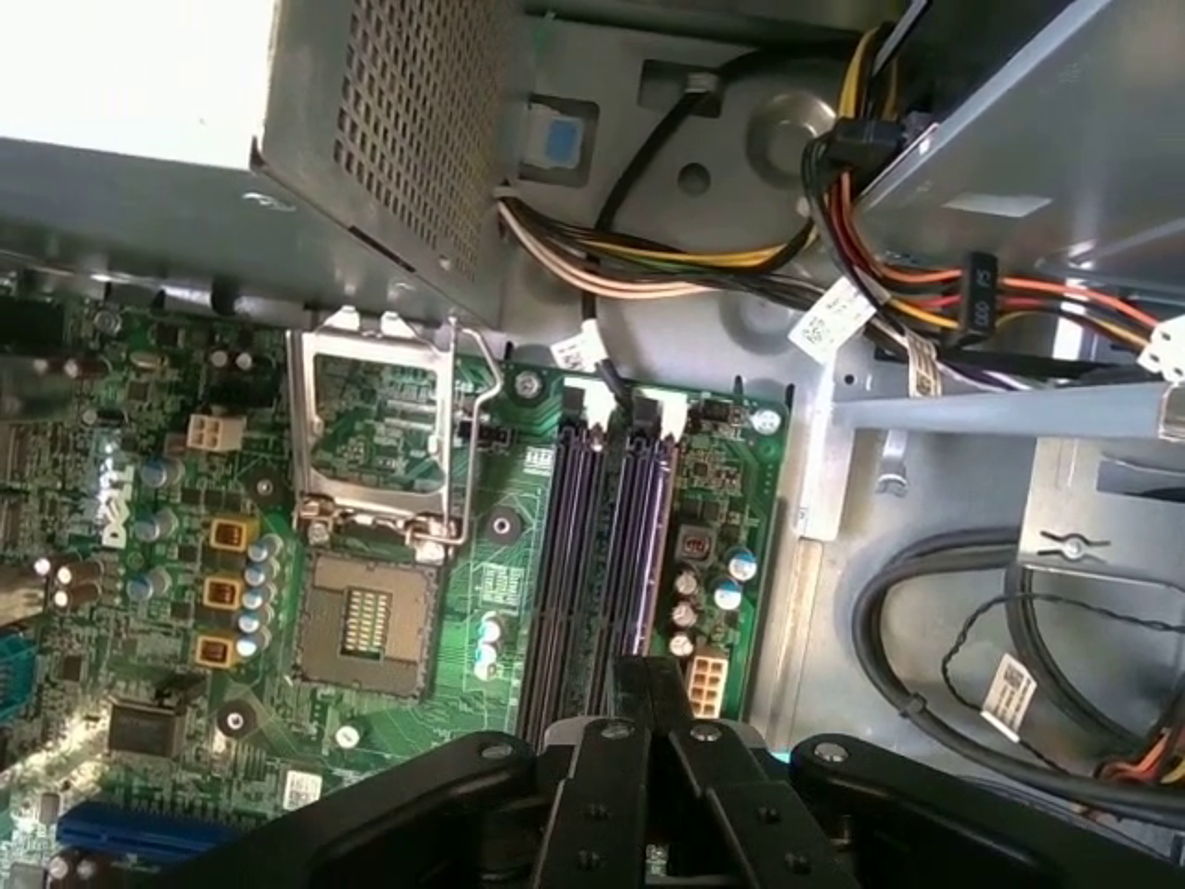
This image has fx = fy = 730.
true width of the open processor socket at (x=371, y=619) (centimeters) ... 4.0
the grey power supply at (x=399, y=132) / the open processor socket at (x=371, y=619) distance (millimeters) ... 152
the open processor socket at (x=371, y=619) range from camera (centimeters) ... 22.4
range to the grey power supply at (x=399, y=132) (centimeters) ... 12.0
